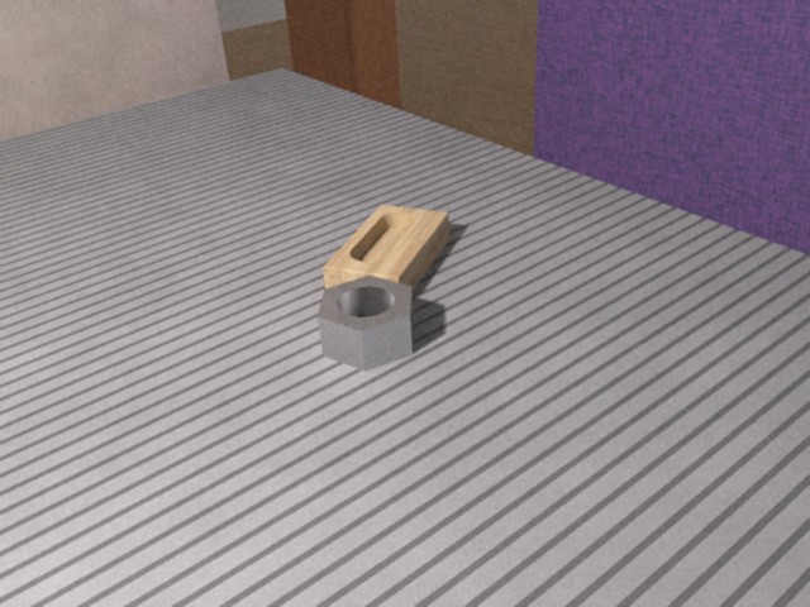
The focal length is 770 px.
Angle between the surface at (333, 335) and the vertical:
0°
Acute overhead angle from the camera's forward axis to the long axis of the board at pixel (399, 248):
24°
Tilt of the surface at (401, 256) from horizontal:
0°
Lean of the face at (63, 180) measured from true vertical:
90°
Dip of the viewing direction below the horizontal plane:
32°
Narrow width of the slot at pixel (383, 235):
2cm
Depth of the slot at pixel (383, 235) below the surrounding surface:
1cm
